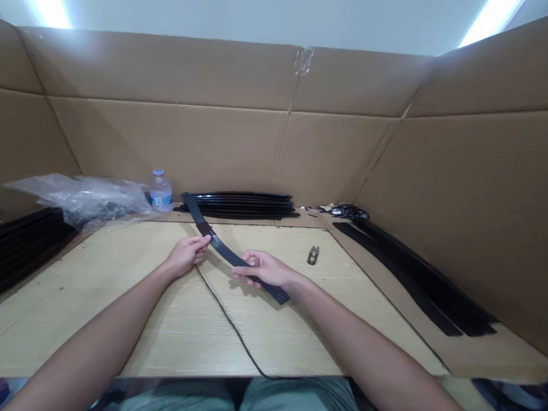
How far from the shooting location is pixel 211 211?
0.608m

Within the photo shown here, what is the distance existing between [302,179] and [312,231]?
27.0 centimetres

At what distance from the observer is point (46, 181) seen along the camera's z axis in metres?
0.400

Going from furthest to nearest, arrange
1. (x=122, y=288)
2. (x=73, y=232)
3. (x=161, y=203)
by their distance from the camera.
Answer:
(x=161, y=203) > (x=73, y=232) > (x=122, y=288)

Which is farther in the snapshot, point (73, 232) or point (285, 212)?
point (285, 212)

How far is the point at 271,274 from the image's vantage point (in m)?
0.326

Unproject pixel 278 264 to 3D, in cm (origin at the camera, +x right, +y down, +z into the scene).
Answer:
(0.6, 14.8, 34.8)

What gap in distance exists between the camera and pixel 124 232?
0.449 meters

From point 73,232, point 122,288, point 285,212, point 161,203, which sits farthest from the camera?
point 285,212

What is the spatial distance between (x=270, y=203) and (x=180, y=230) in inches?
13.57

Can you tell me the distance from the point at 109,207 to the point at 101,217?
0.048 m

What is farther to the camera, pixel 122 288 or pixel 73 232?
pixel 73 232

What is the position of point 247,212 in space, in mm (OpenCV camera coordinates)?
(-97, 34, 654)

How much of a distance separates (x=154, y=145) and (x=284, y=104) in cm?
45.1

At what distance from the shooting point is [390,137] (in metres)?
0.687

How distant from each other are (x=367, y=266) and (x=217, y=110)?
709 millimetres

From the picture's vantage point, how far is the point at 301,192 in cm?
78.6

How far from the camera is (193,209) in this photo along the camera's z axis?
1.382ft

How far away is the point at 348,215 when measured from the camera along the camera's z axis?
2.549 ft

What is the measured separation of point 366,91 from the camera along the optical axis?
0.581 meters

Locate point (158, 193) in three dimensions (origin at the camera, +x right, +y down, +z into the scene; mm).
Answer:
(-394, -54, 552)

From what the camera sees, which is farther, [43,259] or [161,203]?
[161,203]

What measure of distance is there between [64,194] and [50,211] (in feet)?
0.258
